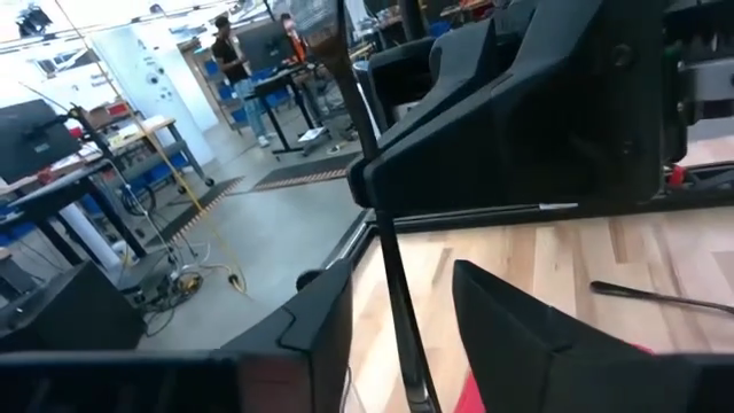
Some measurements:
[request] If you want to line up with the black utensil, is it a left or a right move?
(A) left
(B) right
[reply] B
[request] fingertips to the black utensil, forward component along the approach axis only?
(A) 3.3 inches
(B) 1.9 inches
(C) 9.9 inches
(D) 5.7 inches
[reply] C
[request] What is the vertical displacement of the black utensil from the gripper axis in the tool frame?
(A) up: 6.3 inches
(B) down: 6.3 inches
[reply] B
